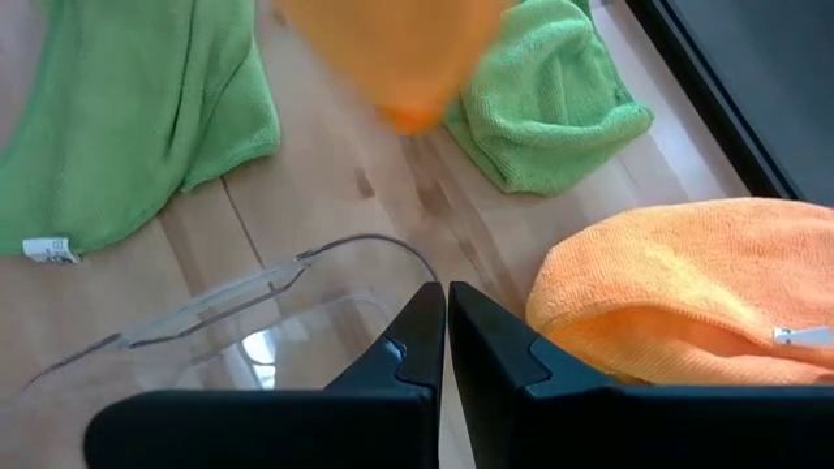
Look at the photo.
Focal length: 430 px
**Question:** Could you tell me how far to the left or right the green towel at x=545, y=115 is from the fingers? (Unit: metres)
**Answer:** right by 0.081

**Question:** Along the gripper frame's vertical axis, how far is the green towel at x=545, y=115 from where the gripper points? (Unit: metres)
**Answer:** up by 0.028

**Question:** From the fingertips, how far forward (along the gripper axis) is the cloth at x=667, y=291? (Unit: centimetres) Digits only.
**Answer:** 9.7

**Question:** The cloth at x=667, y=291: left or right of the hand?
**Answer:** right

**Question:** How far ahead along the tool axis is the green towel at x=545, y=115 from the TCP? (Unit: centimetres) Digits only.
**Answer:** 21.2

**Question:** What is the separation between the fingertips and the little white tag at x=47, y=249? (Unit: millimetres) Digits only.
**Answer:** 251

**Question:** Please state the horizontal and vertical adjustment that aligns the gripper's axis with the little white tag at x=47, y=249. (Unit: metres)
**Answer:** left by 0.216, down by 0.036

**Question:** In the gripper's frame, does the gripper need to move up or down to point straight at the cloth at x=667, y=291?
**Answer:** down

